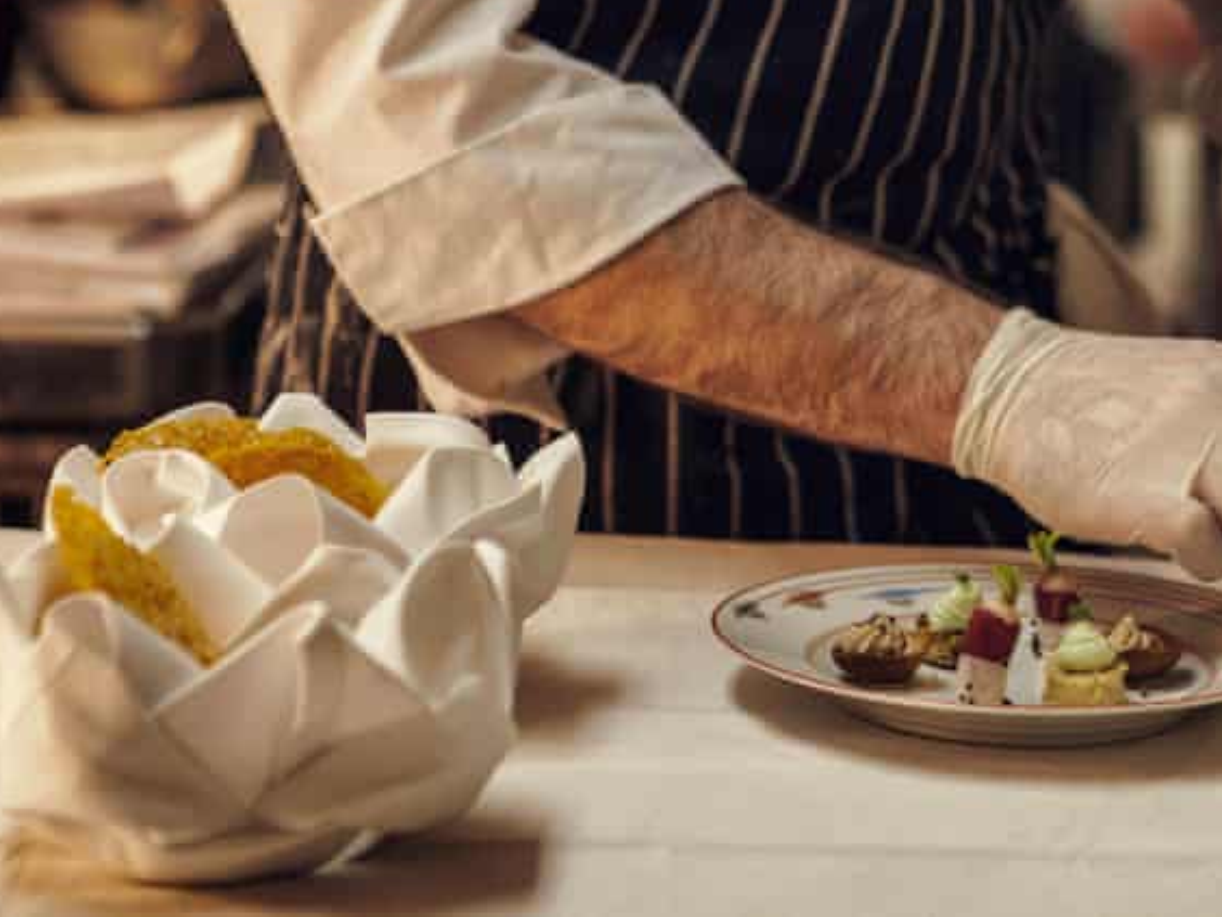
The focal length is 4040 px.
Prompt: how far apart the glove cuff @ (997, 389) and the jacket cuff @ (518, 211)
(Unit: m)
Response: Around 0.22 m.

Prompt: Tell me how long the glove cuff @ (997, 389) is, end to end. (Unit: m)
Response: Roughly 0.07 m.

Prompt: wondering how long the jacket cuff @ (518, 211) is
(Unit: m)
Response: Roughly 0.17 m at its longest.

